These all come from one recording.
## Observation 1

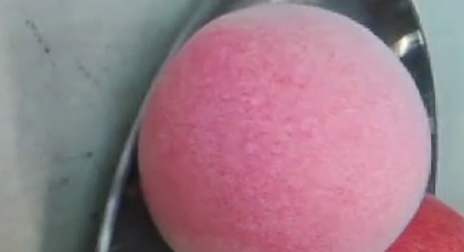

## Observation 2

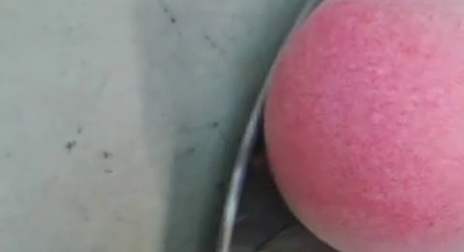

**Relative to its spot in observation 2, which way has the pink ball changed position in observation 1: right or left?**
left

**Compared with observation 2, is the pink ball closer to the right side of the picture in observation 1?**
no

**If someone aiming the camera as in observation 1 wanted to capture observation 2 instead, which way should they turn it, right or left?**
left

